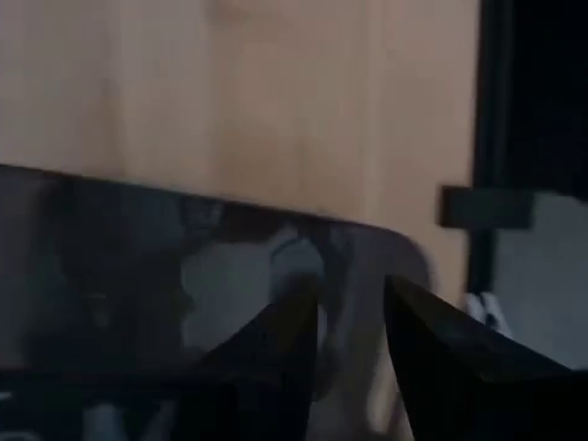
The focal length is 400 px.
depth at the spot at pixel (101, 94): 8.6 inches
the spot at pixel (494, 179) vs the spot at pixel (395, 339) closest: the spot at pixel (395, 339)
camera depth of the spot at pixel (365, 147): 9.4 inches
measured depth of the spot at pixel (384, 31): 9.0 inches
